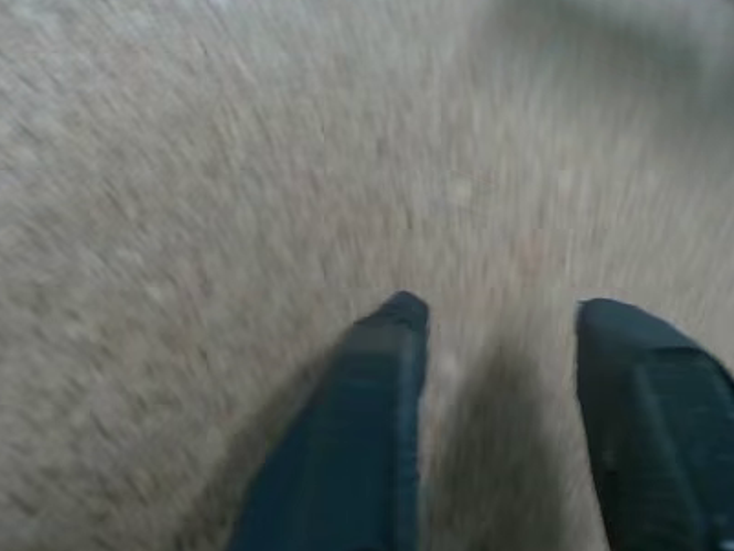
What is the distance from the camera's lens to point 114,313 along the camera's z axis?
0.103m

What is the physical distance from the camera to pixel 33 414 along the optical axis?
93 mm

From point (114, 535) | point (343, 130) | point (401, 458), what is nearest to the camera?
point (401, 458)

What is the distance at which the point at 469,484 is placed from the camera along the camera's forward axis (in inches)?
4.04

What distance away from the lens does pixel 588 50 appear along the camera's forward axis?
0.178 metres

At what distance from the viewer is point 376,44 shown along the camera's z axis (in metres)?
0.152

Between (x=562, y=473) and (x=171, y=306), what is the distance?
0.206ft

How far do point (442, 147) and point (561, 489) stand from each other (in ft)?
0.225

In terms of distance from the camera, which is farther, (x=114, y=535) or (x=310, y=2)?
(x=310, y=2)

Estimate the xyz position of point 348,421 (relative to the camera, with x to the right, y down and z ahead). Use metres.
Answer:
(-0.002, 0.014, 0.070)

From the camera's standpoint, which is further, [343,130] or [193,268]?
[343,130]

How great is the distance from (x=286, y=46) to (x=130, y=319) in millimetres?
67

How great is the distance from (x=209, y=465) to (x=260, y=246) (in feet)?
0.118

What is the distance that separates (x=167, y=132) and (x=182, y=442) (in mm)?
53

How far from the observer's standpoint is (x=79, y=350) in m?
0.099

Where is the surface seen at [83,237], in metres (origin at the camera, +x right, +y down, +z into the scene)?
(-0.041, -0.006, 0.108)

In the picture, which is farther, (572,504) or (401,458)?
(572,504)

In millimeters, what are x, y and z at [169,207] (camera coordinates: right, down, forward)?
(-30, -10, 115)

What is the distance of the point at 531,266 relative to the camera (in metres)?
0.131

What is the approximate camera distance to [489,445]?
107mm

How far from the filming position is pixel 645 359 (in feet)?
0.249

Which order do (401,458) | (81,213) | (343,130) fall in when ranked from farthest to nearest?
(343,130)
(81,213)
(401,458)

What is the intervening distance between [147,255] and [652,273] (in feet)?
0.308
